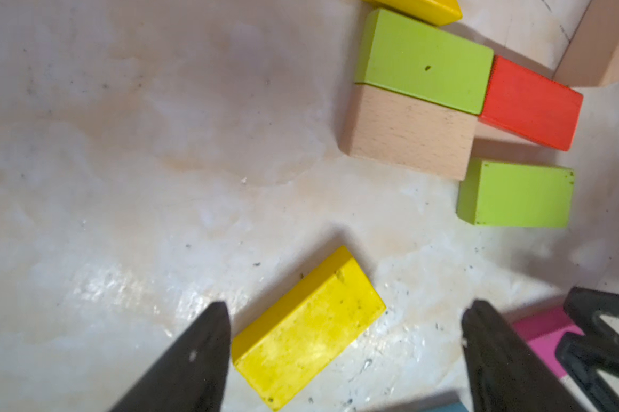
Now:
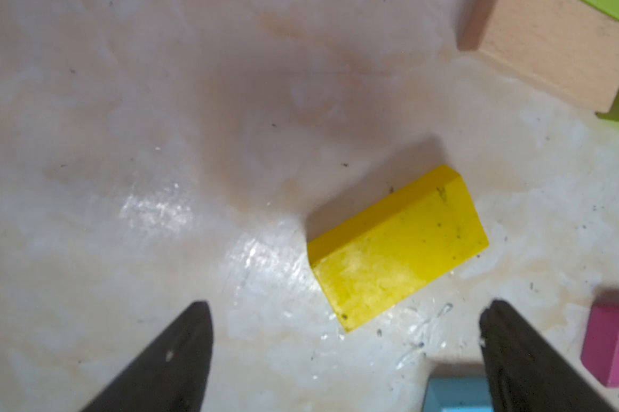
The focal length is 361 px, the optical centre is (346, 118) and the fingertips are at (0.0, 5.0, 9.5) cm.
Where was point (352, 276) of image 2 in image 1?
[273, 363]
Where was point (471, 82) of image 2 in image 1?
[356, 172]
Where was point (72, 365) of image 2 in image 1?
out of view
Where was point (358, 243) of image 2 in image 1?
[273, 334]
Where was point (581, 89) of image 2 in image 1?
[439, 167]
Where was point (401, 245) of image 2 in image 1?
[311, 326]
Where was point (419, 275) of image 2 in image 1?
[331, 347]
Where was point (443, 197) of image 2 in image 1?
[341, 278]
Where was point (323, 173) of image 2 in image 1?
[238, 276]
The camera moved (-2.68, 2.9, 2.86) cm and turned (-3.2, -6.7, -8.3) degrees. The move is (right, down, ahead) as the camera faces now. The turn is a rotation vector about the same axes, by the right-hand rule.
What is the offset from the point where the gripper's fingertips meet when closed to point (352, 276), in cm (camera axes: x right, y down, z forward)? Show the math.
Same point in image 1: (273, 363)
Lens distortion: small
Without the rotation = (273, 363) rotated by (3.2, 6.7, 8.3) degrees = (287, 321)
Parallax in x = 287 - 352 = -65 px
Pixels from centre = 287 - 346 = -59 px
Depth = (focal length * move right - pixels from centre * move ahead) / parallax = (361 * (-2.68) - (-59) * 2.86) / (-65) = (-967.48 - (-168.74)) / (-65) = -798.74 / (-65) = 12.3 cm
Right of the camera ≈ 0.2 cm
Down from the camera ≈ 5.0 cm
From the fingertips = (right, down, depth) - fingertips = (0.2, 5.0, 12.3) - (0.0, 5.0, 9.5) = (0.2, 0.0, 2.8) cm
Would the fingertips close on that exact spot? no
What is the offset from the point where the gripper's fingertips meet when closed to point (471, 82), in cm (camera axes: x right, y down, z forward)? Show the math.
Same point in image 1: (356, 172)
Lens distortion: small
Without the rotation = (356, 172) rotated by (3.2, 6.7, 8.3) degrees = (392, 156)
Parallax in x = 392 - 471 = -79 px
Pixels from centre = 392 - 346 = 46 px
Depth = (focal length * move right - pixels from centre * move ahead) / parallax = (361 * (-2.68) - 46 * 2.86) / (-79) = (-967.48 - 131.56) / (-79) = -1099.04 / (-79) = 13.9 cm
Right of the camera = (x - centre x) * depth / focal length = (471 - 346) * 13.9 / 361 = 4.8 cm
Down from the camera = (y - centre y) * depth / focal length = (82 - 118) * 13.9 / 361 = -1.4 cm
From the fingertips = (right, down, depth) - fingertips = (4.8, -1.4, 13.9) - (0.0, 5.0, 9.5) = (4.8, -6.4, 4.4) cm
Would the fingertips close on that exact spot? no
